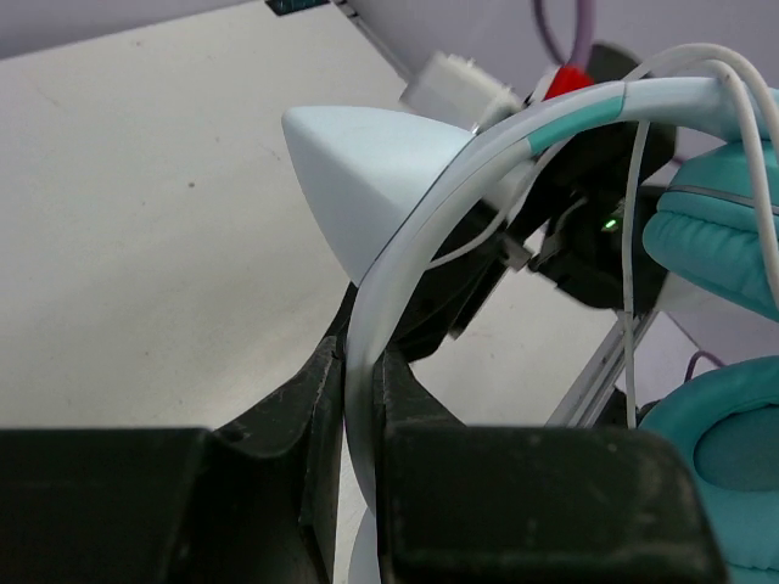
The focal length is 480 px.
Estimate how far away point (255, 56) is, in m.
0.638
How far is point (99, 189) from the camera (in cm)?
48.4
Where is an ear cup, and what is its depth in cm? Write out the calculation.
Location: (701, 234)
Edge pixels: (650, 254), (755, 231)
Apparent size = √((755 − 650)² + (254 − 231)²) = 107 px
Physical size ≈ 2.8 cm
Distance = focal length × physical size ÷ apparent size = 480 × 2.8 ÷ 107 = 12.6 cm
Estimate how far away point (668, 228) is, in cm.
13.0
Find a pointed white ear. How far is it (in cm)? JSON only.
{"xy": [366, 163], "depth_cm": 11.5}
